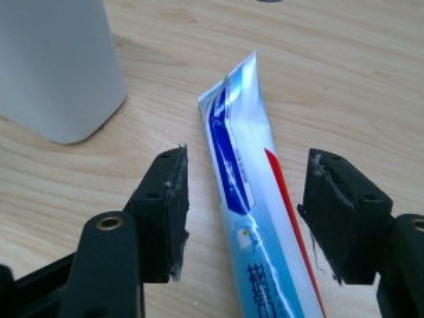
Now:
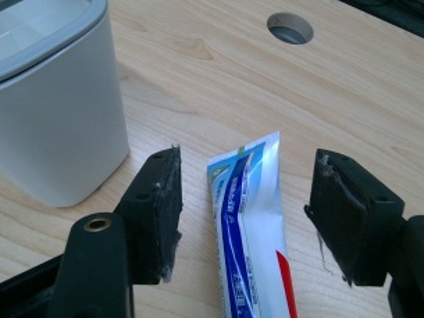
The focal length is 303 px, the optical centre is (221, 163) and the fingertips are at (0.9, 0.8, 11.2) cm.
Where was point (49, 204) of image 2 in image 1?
[58, 140]
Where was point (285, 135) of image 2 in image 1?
[269, 72]
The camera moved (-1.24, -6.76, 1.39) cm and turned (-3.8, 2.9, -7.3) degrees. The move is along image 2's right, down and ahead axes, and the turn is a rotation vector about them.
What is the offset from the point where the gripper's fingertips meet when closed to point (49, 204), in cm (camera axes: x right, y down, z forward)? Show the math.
In image 1: (58, 140)
Lens distortion: small
Corrected for the turn = (58, 140) rotated by (3.8, -2.9, 7.3) degrees = (42, 96)
Shift in y = 96 − 204 = -108 px
Pixels from centre = 96 − 163 = -67 px
Depth = (focal length × move down − pixels from centre × move ahead) ÷ shift = (303 × (-6.76) − (-67) × 1.39) ÷ (-108) = (-2048.28 − (-93.13)) ÷ (-108) = -1955.15 ÷ (-108) = 18.1 cm
Right of the camera = (x − centre x) × depth ÷ focal length = (49 − 221) × 18.1 ÷ 303 = -10.3 cm
Down from the camera = (y − centre y) × depth ÷ focal length = (204 − 163) × 18.1 ÷ 303 = 2.4 cm
Offset = (right, down, depth) − fingertips = (-10.3, 2.4, 18.1) − (0.9, 0.8, 11.2) = (-11.2, 1.6, 6.9) cm
Between the fingers? no
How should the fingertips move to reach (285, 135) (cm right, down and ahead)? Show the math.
In image 1: (269, 72)
Lens distortion: small
Corrected for the turn = (269, 72) rotated by (3.8, -2.9, 7.3) degrees = (267, 56)
Shift in y = 56 − 135 = -79 px
Pixels from centre = 56 − 163 = -107 px
Depth = (focal length × move down − pixels from centre × move ahead) ÷ shift = (303 × (-6.76) − (-107) × 1.39) ÷ (-79) = (-2048.28 − (-148.73)) ÷ (-79) = -1899.55 ÷ (-79) = 24.0 cm
Right of the camera = (x − centre x) × depth ÷ focal length = (285 − 221) × 24.0 ÷ 303 = 5.1 cm
Down from the camera = (y − centre y) × depth ÷ focal length = (135 − 163) × 24.0 ÷ 303 = -2.2 cm
Offset = (right, down, depth) − fingertips = (5.1, -2.2, 24.0) − (0.9, 0.8, 11.2) = (4.2, -3.0, 12.8) cm
Between the fingers? no
